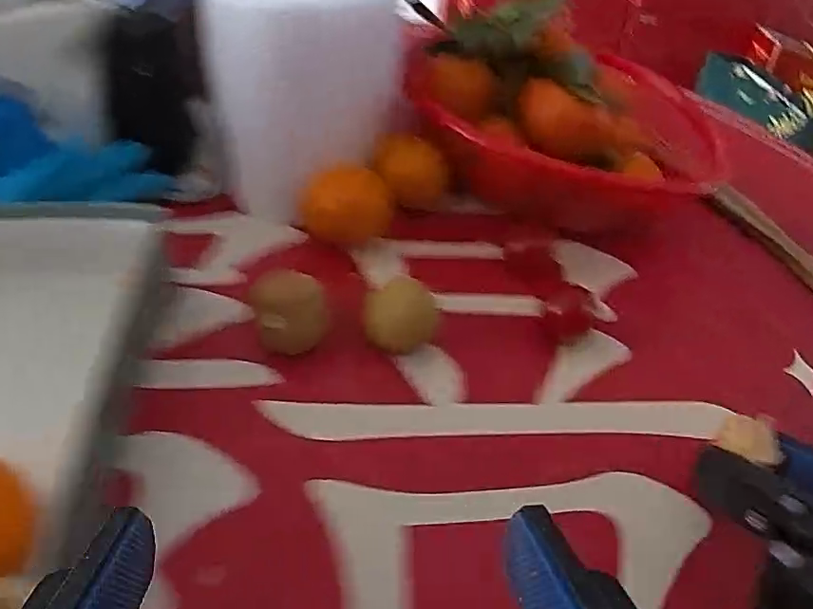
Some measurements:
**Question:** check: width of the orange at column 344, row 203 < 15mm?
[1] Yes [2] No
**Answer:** 2

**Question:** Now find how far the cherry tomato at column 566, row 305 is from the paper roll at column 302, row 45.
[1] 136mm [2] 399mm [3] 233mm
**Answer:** 1

